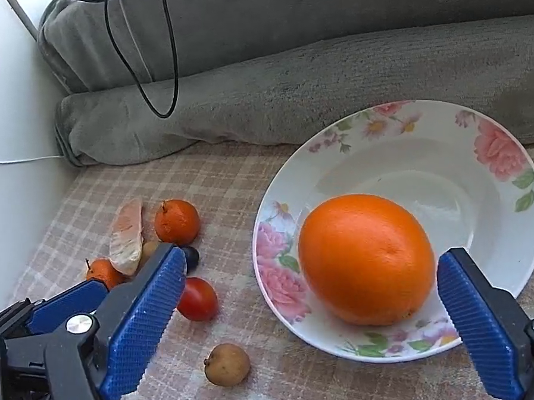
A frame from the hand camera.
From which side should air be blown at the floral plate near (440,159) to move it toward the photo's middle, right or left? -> right
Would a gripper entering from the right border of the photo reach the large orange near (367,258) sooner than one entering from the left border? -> yes
